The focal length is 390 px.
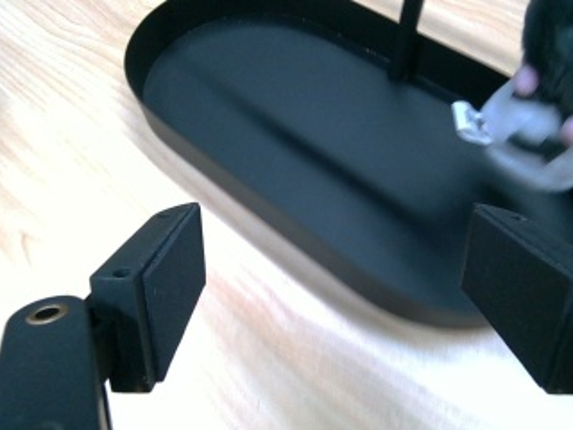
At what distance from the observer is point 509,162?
7.22 inches

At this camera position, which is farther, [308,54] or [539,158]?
[308,54]

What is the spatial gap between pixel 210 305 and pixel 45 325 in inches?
5.17

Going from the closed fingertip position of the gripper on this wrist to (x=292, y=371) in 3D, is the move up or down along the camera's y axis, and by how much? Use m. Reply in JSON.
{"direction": "down", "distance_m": 0.064}

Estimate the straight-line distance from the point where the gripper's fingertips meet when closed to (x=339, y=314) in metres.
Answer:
0.086

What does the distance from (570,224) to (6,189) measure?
318mm

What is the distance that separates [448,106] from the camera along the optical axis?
0.812 ft

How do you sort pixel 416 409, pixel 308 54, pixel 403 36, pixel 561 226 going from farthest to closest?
1. pixel 308 54
2. pixel 403 36
3. pixel 561 226
4. pixel 416 409

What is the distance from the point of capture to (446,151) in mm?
230

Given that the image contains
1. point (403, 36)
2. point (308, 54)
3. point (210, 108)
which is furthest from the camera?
point (308, 54)

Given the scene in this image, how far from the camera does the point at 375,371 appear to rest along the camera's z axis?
17.3 cm

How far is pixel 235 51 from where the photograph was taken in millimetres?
285

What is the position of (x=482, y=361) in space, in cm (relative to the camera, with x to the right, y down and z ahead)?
(8.9, 6.6, 17.2)

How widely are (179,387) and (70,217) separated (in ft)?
0.378

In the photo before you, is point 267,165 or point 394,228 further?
point 267,165

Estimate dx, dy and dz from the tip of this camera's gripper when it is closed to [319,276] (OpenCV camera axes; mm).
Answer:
(4, 25, 85)

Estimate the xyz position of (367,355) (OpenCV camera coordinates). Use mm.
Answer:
(37, 64, 176)

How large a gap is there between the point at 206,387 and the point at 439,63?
0.229m

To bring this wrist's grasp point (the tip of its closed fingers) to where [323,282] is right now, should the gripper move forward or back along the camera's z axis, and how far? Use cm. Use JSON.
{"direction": "forward", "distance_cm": 8.3}

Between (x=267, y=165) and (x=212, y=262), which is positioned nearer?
(x=212, y=262)

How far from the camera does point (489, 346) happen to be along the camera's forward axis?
175mm

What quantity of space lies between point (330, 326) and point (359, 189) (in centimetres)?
7.9

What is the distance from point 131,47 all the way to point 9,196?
11.6cm

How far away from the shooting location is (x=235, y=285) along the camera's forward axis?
0.196 metres

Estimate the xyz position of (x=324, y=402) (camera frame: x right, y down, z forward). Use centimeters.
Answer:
(1.7, 8.1, 16.8)

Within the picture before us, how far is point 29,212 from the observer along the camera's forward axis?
0.737 ft

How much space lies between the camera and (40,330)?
0.062 metres
